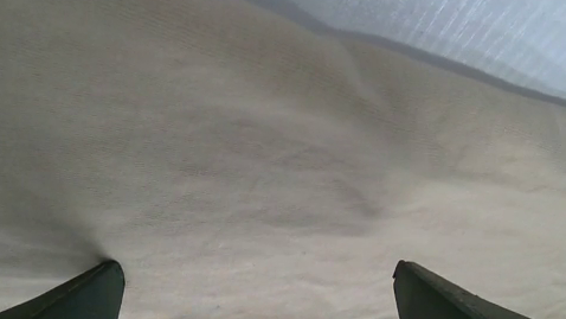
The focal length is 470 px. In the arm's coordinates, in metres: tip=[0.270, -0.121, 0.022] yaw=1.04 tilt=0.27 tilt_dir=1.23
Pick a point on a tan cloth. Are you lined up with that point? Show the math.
Tan cloth: pixel (236, 186)
Spot straight below the gripper: (234, 238)
Error right in the picture ≈ 0.001 m
Error up in the picture ≈ 0.024 m
Picture right, in the arm's axes = (cos(yaw), sin(yaw)) = (cos(1.04), sin(1.04)) = (0.506, 0.862)
Picture up, in the arm's axes = (-sin(yaw), cos(yaw)) = (-0.862, 0.506)
Move = error right × picture right + error up × picture up = 0.001 × (0.506, 0.862) + 0.024 × (-0.862, 0.506) = (-0.020, 0.013) m
Target = tip + move = (0.270, -0.121) + (-0.020, 0.013) = (0.250, -0.108) m
Distance to move = √((-0.020)² + 0.013²) = 0.024 m
Lined up (within 0.02 m)? 0.024 ≥ 0.02, so no
